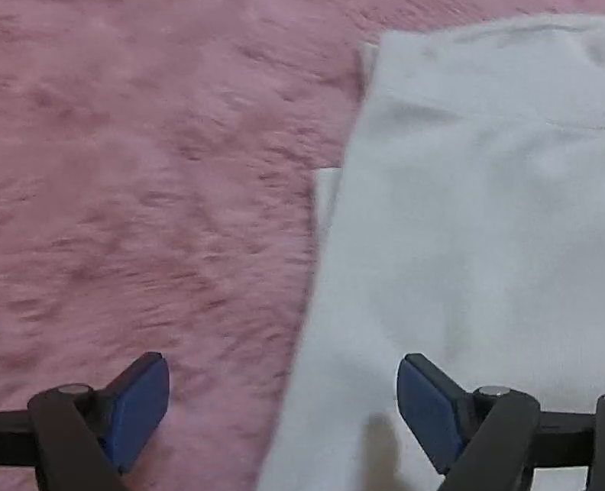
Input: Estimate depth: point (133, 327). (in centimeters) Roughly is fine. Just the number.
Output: 20
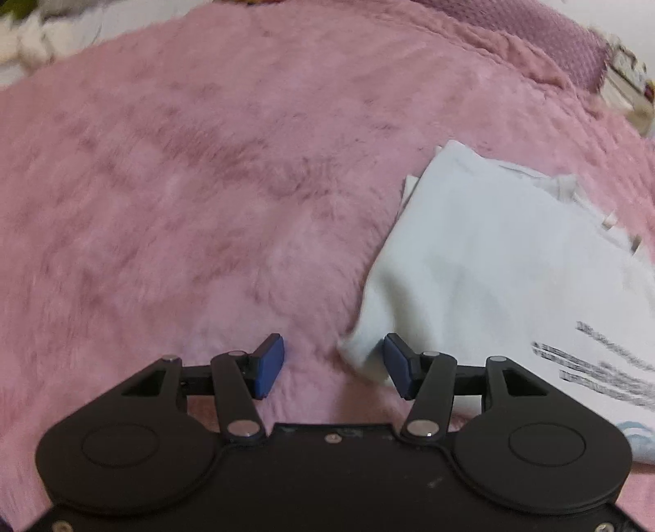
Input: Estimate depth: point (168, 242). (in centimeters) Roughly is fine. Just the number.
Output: 18
